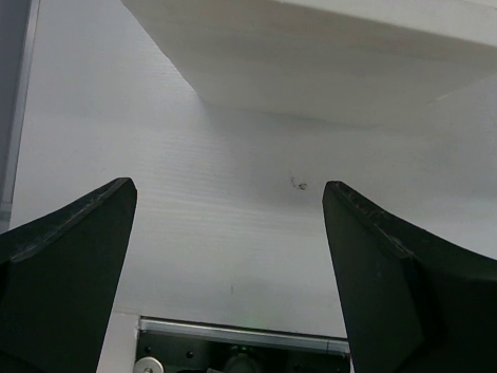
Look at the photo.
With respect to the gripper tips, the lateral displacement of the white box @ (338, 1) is 1.5 inches right.
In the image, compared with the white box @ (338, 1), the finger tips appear lower.
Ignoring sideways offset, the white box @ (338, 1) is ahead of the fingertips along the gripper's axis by 1.9 inches.
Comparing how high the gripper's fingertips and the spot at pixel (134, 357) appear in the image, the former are higher.
